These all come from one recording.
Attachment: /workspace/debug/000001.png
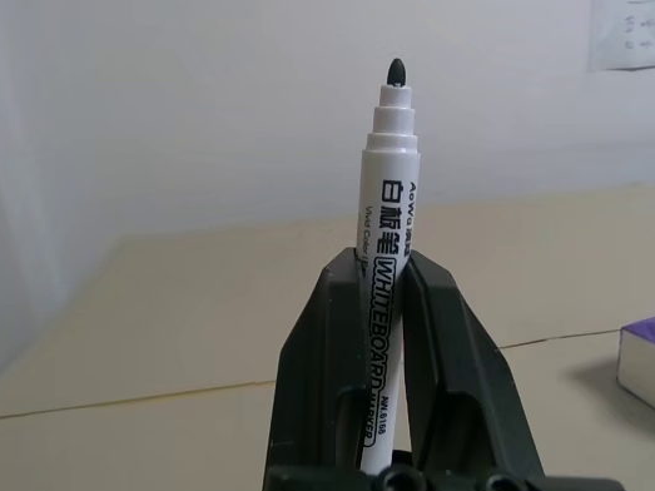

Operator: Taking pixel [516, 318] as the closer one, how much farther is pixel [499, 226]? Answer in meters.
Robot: 0.281 m
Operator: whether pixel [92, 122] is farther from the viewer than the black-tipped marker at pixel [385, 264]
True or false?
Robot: True
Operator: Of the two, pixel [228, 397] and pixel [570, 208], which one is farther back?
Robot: Pixel [570, 208]
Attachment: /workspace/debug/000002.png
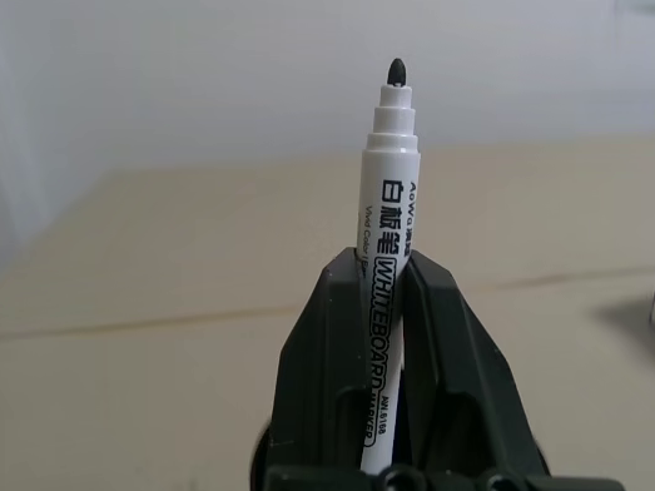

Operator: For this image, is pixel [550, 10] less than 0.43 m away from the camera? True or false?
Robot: False
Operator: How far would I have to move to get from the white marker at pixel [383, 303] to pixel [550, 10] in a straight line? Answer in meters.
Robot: 0.981 m
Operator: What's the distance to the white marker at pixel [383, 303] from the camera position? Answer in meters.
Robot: 0.126 m
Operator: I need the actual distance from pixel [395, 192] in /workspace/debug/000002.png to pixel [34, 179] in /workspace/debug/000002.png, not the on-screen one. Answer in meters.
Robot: 0.982 m
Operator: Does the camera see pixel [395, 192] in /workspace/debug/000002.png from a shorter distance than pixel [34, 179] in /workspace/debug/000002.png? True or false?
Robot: True
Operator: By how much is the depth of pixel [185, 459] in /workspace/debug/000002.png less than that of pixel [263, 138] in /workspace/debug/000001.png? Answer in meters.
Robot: 0.671 m
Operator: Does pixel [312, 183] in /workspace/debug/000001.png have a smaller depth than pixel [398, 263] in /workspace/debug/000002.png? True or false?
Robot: False
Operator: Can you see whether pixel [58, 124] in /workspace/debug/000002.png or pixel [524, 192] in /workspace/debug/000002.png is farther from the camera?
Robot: Pixel [58, 124] in /workspace/debug/000002.png
